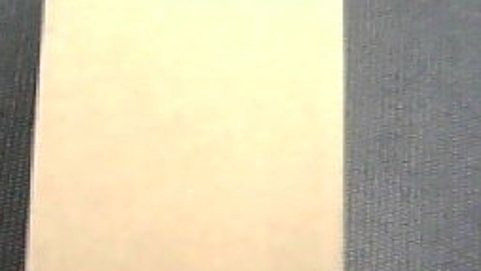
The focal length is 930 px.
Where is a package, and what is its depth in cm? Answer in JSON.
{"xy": [192, 99], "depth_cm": 13.8}
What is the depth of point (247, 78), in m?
0.14
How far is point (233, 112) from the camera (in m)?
0.14
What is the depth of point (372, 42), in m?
0.33
